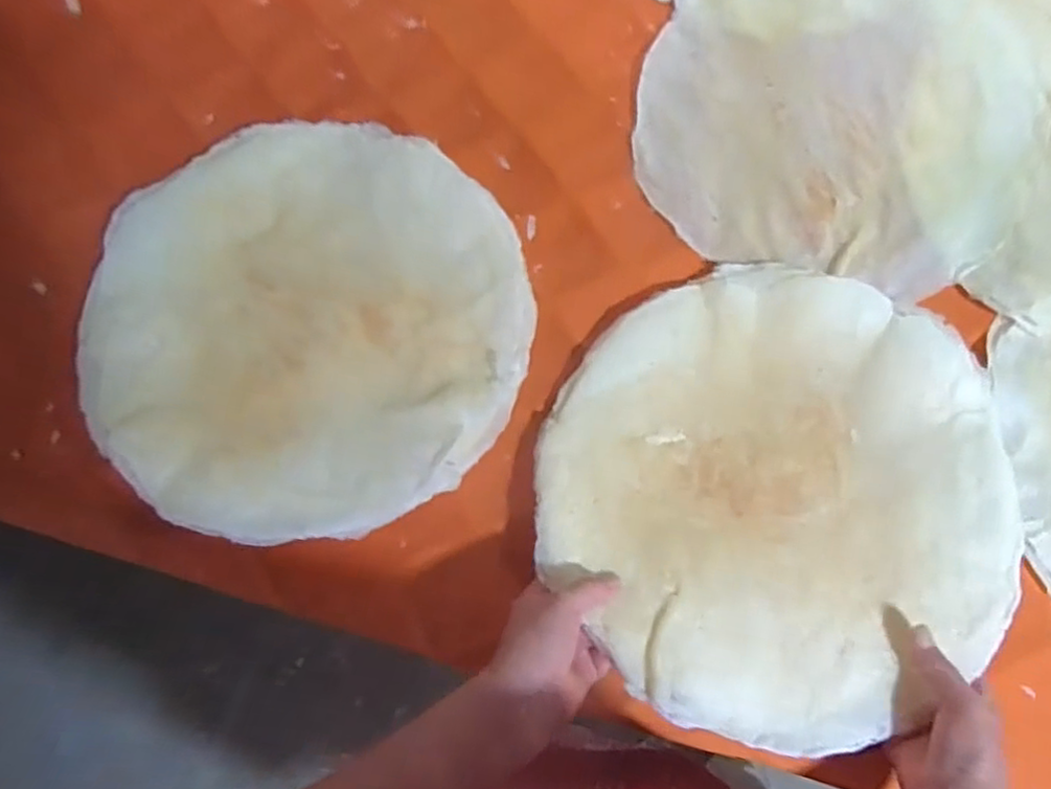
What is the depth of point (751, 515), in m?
0.51
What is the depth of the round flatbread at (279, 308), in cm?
57.8
